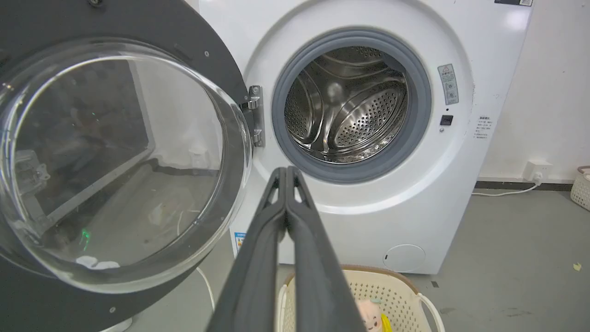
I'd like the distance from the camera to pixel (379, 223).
About 57.7 cm

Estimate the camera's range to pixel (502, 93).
About 41.6 cm

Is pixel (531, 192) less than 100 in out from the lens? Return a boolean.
True

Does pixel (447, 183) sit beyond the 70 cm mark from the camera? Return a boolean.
False

